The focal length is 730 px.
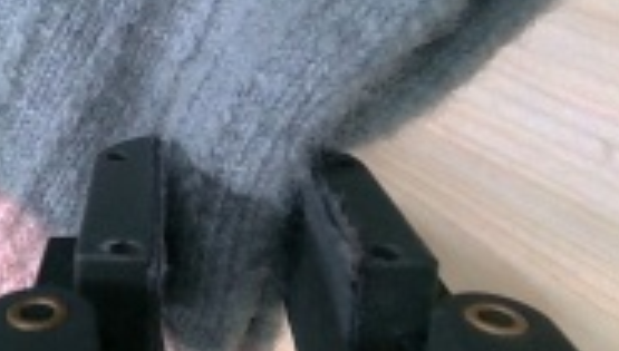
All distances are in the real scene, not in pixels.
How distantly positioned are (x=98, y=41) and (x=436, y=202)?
173 mm

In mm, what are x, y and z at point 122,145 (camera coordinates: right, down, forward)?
(-24, -4, 90)

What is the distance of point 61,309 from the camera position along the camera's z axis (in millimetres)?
63

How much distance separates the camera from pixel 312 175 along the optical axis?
9.0 cm

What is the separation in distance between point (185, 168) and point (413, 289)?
0.106 feet

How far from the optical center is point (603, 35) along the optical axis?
9.98 inches

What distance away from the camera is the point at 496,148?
0.253 metres

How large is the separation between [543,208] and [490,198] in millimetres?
15

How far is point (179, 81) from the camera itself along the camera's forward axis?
9.3cm

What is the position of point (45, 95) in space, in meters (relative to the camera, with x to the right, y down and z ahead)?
(-0.037, -0.011, 0.098)

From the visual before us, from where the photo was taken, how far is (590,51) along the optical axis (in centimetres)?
25.3

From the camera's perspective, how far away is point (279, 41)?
87mm

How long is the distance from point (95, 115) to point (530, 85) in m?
0.188

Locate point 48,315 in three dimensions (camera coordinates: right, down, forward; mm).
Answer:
(-23, 13, 63)

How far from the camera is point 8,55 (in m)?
0.100

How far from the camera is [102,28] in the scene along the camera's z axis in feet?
0.321
